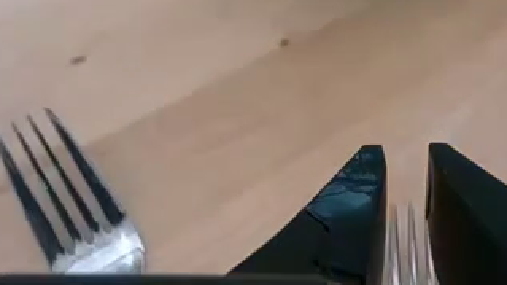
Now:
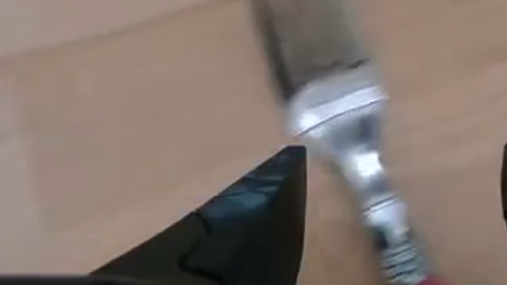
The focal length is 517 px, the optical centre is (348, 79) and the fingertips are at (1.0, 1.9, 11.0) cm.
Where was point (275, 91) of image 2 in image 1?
[44, 256]
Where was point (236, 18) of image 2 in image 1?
[2, 207]
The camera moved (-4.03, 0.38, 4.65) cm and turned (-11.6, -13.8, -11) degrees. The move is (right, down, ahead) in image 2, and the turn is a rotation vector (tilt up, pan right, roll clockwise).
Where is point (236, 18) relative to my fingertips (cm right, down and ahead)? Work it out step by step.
Same point in image 1: (2, 207)
Lens distortion: small
Without the rotation = (2, 207) rotated by (11.6, 13.8, 11) degrees = (158, 44)
Shift in x = 158 - 236 = -78 px
Pixels from centre = 158 - 348 = -190 px
Depth = (focal length * move right - pixels from centre * move ahead) / shift = (517 * (-4.03) - (-190) * 4.65) / (-78) = (-2083.51 - (-883.5)) / (-78) = -1200.01 / (-78) = 15.4 cm
Right of the camera = (x - centre x) * depth / focal length = (236 - 348) * 15.4 / 517 = -3.3 cm
Down from the camera = (y - centre y) * depth / focal length = (18 - 79) * 15.4 / 517 = -1.8 cm
Offset = (right, down, depth) - fingertips = (-3.3, -1.8, 15.4) - (1.0, 1.9, 11.0) = (-4.3, -3.7, 4.4) cm
Between the fingers? no
